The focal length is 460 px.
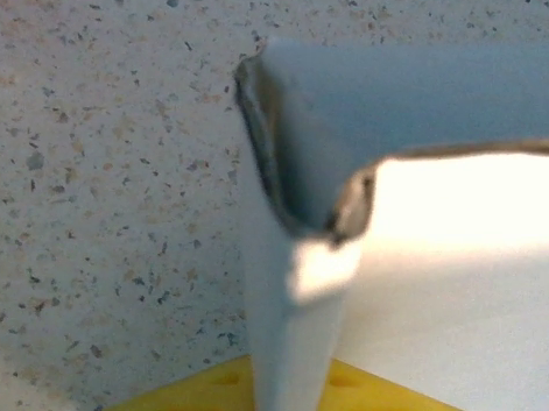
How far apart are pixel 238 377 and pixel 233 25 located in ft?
0.355

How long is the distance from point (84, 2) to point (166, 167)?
0.178 ft

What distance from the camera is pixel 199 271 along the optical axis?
5.09 inches

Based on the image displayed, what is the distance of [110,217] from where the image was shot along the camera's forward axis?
0.126 m

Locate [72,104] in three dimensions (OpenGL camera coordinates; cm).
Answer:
(-5.7, 2.9, -12.9)

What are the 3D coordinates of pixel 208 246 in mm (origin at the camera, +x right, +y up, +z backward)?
(-19, -12, -131)

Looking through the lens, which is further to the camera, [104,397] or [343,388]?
[104,397]

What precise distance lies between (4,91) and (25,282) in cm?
5.3

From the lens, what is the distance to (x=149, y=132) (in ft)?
0.435

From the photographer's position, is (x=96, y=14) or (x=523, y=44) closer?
(x=96, y=14)

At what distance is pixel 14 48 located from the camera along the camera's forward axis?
0.128 meters

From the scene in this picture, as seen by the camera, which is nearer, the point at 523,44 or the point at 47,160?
the point at 47,160

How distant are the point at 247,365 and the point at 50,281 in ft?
0.218

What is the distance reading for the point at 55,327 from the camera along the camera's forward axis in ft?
0.391

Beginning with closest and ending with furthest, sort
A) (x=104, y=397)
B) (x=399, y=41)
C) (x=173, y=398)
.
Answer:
(x=173, y=398) < (x=104, y=397) < (x=399, y=41)

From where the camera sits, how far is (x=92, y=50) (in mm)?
132

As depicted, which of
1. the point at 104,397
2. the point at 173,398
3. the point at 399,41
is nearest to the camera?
the point at 173,398

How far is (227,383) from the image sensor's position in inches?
3.05

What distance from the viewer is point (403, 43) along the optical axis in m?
0.156

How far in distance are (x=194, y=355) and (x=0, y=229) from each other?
0.062 m

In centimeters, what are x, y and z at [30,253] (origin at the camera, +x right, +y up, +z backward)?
(-6.5, -1.3, -12.1)

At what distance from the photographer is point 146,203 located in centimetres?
12.9

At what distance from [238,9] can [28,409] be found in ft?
0.423
